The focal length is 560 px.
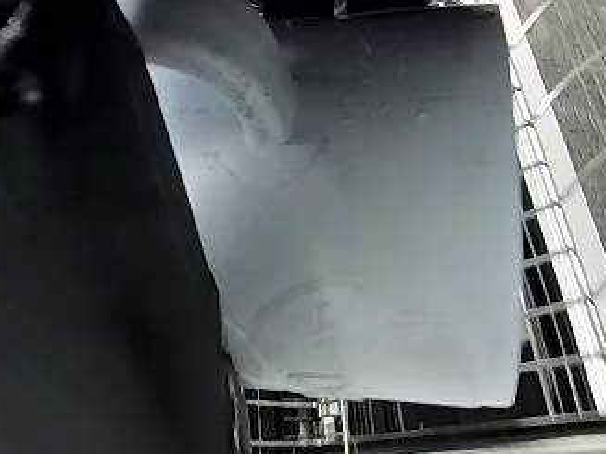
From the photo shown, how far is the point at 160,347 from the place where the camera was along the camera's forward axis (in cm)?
6.5

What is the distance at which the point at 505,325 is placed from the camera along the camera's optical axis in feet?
0.323

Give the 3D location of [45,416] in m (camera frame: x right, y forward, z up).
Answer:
(-0.028, 0.062, -0.020)

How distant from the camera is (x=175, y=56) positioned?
7.3cm

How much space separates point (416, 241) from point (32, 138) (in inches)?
2.55

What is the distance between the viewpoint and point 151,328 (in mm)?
63

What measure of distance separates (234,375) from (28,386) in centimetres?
4.0

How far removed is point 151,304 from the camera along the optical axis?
6.2 cm

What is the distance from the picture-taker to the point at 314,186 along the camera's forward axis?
0.093 metres

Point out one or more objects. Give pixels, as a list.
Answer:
- cup (384, 204)

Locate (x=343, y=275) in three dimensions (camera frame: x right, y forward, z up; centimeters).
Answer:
(0.6, 9.6, -0.8)

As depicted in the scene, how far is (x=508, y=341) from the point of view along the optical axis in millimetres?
100

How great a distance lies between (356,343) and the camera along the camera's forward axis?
0.324 feet
